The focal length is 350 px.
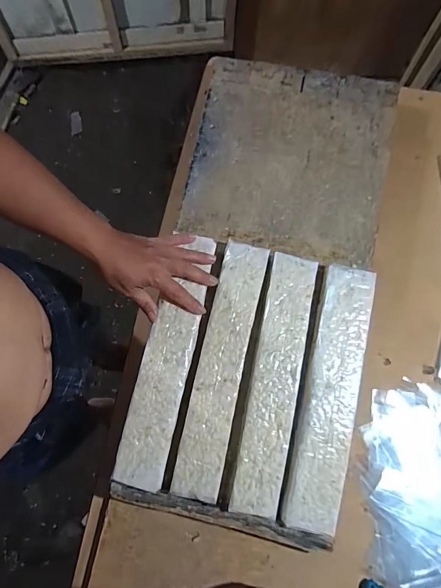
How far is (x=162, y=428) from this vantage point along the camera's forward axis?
0.456 meters

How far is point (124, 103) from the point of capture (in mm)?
1729

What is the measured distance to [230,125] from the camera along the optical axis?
632 millimetres

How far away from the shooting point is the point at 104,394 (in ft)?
4.075

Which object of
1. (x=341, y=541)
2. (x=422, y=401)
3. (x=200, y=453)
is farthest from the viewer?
(x=422, y=401)

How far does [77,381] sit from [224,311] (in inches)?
8.98

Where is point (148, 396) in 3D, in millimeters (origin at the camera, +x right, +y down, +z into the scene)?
(-102, 145, 460)

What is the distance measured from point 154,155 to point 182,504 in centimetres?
149.8

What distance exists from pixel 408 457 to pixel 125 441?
0.427 metres

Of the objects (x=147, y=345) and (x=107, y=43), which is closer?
(x=147, y=345)

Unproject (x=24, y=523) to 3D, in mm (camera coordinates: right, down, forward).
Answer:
(-697, 819, 1068)

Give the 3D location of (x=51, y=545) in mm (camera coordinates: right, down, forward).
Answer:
(-598, 892, 1065)

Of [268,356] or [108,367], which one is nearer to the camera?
[268,356]

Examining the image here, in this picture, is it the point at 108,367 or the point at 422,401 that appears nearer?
the point at 422,401

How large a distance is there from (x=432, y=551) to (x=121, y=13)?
6.583ft

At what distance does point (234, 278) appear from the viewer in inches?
20.63

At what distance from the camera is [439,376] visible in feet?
1.910

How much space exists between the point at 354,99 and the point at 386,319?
1.231 feet

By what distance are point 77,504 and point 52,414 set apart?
968 mm

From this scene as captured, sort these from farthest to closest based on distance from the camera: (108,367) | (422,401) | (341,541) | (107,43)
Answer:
(107,43) > (108,367) > (422,401) > (341,541)

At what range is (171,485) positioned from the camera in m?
0.440

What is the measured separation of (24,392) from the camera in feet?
1.179

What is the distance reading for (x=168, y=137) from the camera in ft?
5.496
